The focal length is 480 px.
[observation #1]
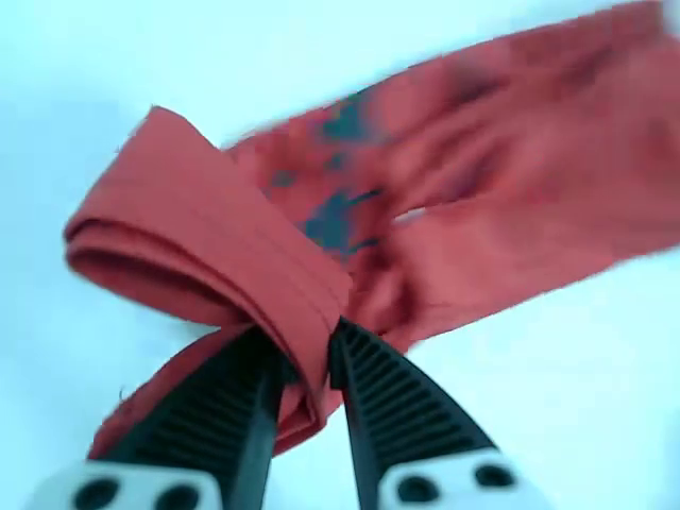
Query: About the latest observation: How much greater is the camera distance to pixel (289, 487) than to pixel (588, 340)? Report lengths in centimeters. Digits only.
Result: 4.3
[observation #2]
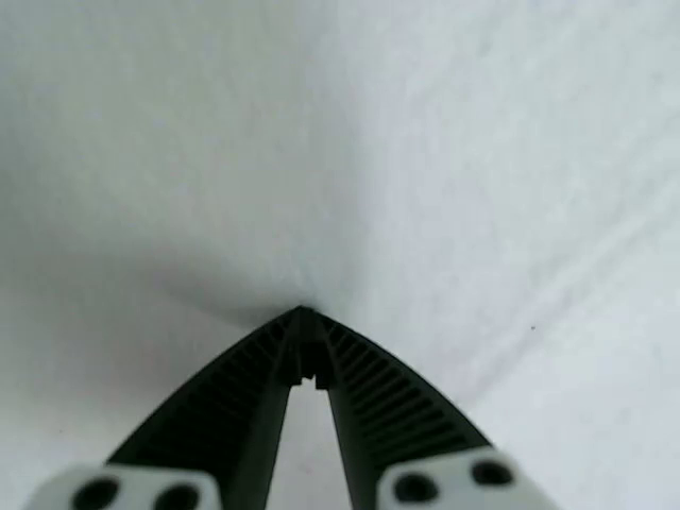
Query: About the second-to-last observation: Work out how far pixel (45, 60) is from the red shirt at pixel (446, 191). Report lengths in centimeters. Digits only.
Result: 17.2
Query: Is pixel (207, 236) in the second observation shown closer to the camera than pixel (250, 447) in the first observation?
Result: No.
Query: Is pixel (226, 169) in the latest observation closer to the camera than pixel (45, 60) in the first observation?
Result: Yes.
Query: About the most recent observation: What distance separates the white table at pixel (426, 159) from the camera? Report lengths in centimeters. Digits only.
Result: 12.8
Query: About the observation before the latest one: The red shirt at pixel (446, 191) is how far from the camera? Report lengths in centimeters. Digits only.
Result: 20.2
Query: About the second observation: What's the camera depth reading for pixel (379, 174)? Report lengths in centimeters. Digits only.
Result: 12.9
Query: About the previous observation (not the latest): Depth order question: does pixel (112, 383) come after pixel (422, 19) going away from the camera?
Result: Yes.
